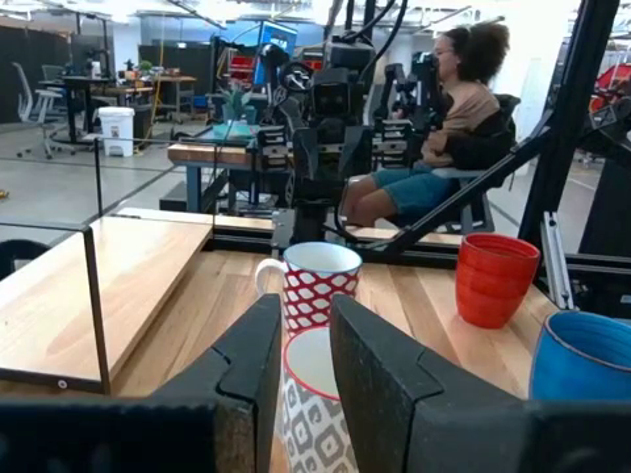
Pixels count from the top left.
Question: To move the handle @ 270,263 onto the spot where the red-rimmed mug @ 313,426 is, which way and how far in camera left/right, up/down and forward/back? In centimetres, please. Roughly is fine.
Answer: Right by 3 cm / down by 9 cm / back by 19 cm.

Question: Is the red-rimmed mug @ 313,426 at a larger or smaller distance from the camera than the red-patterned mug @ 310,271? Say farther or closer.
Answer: Closer.

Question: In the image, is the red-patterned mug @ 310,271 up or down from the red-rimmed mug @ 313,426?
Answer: Up.

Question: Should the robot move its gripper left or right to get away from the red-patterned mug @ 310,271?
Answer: Left.

